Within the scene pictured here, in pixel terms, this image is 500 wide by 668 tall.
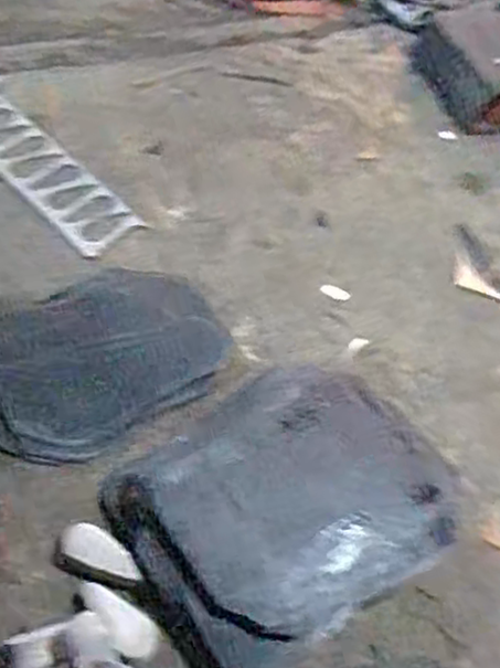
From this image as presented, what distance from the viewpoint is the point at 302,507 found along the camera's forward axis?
0.717 meters

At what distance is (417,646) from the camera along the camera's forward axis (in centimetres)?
71.0

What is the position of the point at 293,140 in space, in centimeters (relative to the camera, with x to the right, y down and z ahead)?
(6.1, -27.9, 116.5)

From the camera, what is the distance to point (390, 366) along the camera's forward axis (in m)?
0.897

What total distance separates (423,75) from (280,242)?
0.426 meters

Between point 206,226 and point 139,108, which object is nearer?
point 206,226

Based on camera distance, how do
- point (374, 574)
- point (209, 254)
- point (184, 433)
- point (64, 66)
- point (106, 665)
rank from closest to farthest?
point (106, 665), point (374, 574), point (184, 433), point (209, 254), point (64, 66)

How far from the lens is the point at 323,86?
1.219 metres

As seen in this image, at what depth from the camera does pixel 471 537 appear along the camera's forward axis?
771 millimetres

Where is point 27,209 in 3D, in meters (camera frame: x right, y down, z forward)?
(-0.267, -0.150, 0.946)

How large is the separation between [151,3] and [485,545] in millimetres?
1025

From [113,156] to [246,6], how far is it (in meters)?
0.452

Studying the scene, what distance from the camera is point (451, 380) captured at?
0.908 meters

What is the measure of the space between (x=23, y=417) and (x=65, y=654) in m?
0.241

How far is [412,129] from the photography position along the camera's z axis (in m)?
1.173

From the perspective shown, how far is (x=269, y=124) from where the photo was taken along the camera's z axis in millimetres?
1179

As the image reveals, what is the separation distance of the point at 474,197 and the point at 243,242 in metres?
0.344

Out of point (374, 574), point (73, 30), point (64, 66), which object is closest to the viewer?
point (374, 574)

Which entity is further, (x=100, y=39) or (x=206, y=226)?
(x=100, y=39)

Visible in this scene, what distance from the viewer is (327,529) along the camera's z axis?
70.2cm

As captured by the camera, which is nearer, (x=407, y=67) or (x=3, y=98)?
(x=3, y=98)

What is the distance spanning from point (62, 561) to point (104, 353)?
8.62 inches

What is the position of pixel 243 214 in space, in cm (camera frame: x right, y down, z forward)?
(-0.9, -15.3, 103.0)
